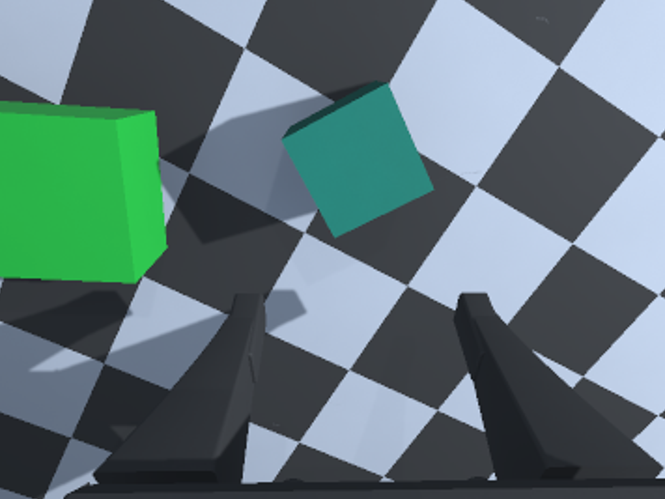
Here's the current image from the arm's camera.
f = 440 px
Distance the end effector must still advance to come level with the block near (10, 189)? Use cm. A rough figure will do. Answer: 2 centimetres more.
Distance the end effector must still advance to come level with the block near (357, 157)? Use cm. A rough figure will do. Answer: 2 centimetres more.
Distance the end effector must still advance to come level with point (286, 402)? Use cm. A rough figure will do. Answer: 2 centimetres more.
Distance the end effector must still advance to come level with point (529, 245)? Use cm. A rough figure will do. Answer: 4 centimetres more.
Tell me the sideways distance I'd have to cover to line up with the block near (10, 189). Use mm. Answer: I'd say 111 millimetres to the left.
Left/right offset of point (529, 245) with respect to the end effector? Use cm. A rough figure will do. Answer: Roughly 7 centimetres to the right for point (529, 245).
